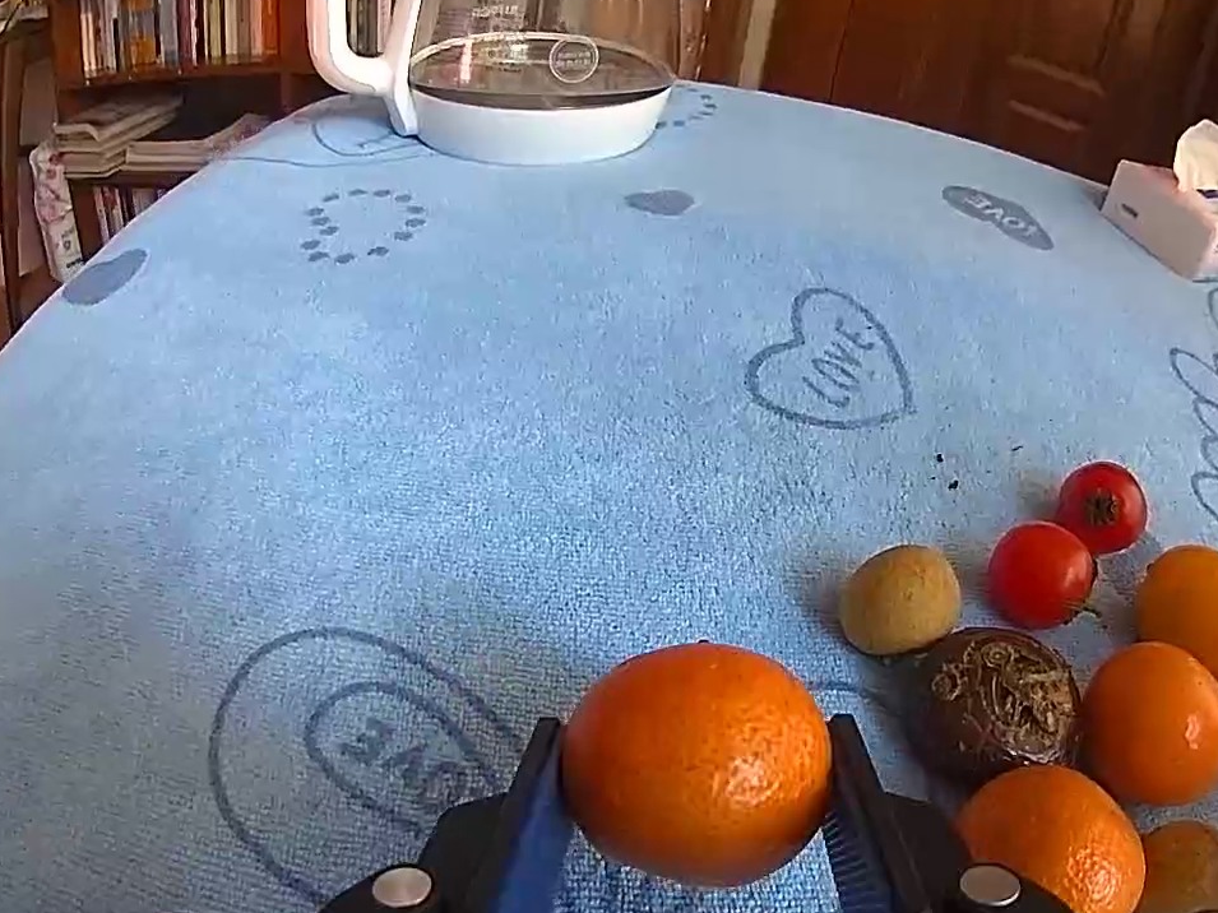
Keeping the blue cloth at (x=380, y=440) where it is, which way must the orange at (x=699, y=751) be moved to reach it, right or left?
left
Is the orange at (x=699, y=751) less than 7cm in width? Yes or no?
yes
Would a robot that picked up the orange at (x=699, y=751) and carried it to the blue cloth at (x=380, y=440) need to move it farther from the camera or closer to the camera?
farther
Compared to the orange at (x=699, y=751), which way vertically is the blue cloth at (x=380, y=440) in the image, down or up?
up
